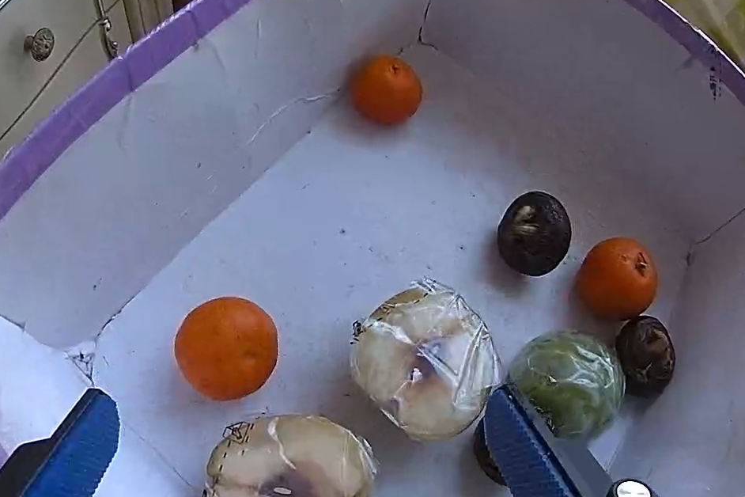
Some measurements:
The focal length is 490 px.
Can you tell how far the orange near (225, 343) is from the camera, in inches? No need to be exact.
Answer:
Roughly 7 in from the viewpoint.
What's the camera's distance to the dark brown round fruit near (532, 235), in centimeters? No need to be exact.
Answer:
The depth is 22 cm.
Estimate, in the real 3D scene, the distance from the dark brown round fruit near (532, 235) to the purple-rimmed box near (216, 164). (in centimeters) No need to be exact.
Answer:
Roughly 15 cm in a straight line.
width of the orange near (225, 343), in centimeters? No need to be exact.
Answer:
Approximately 4 cm.
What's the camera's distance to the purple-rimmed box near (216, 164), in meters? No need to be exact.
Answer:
I'd say 0.21 m.
